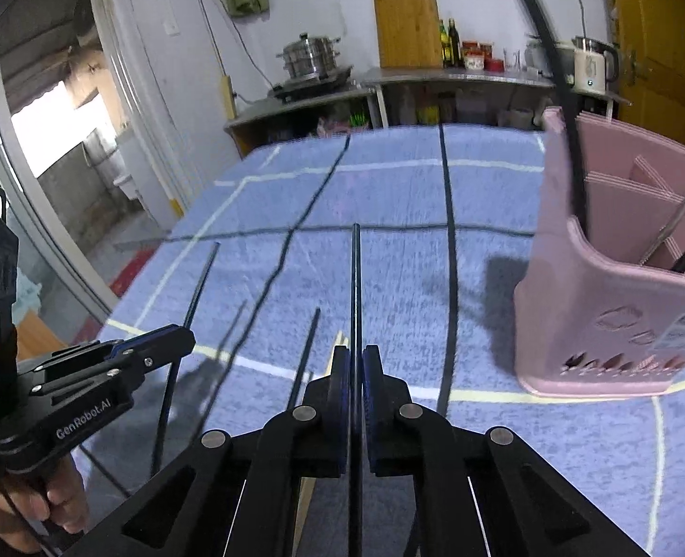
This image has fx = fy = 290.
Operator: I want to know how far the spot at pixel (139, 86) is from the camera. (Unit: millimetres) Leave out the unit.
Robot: 777
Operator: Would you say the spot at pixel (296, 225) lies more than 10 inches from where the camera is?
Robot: yes
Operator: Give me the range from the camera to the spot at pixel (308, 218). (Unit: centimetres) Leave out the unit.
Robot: 33.0
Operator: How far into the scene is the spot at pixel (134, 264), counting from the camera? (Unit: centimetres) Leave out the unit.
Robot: 185.7
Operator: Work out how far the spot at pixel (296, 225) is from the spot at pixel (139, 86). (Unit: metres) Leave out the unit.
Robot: 1.157
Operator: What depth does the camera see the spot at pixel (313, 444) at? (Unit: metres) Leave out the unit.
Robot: 0.068
